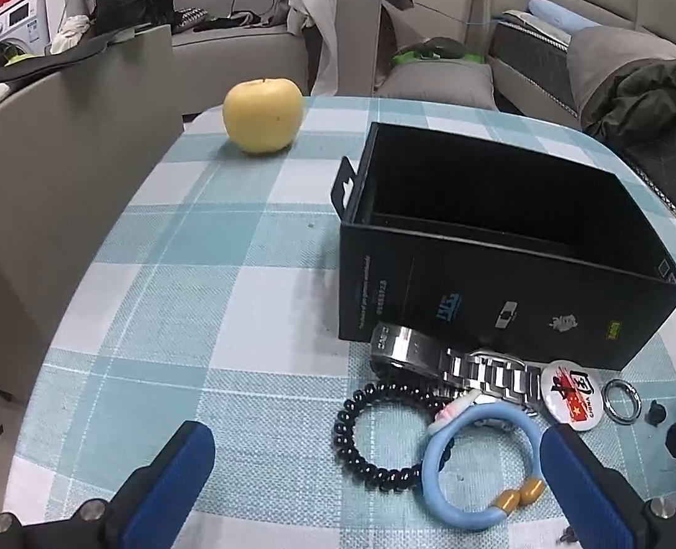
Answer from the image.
farther target (the surface at column 367, row 289, the surface at column 255, row 243): the surface at column 255, row 243
Euclidean the surface at column 255, row 243–the surface at column 159, row 487: 7.6 in
deeper of the surface at column 165, row 455 and the surface at column 232, row 465: the surface at column 232, row 465
the surface at column 159, row 487 depth from viewpoint: 2.9 in
camera-to-surface at column 328, row 152 distance: 13.9 in
estimated 3D distance, the surface at column 367, row 289 to the surface at column 232, row 465: 3.8 in
camera depth of the surface at column 563, row 489: 3.1 in
